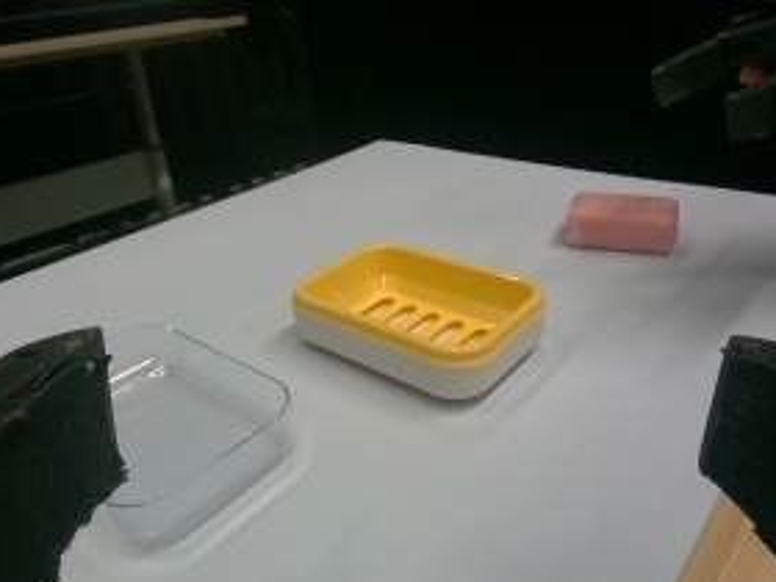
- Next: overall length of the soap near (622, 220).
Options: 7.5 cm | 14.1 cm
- 7.5 cm
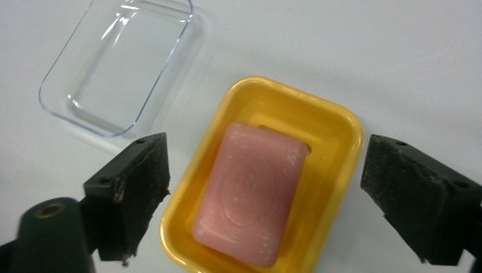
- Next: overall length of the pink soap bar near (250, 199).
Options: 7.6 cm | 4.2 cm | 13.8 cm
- 7.6 cm
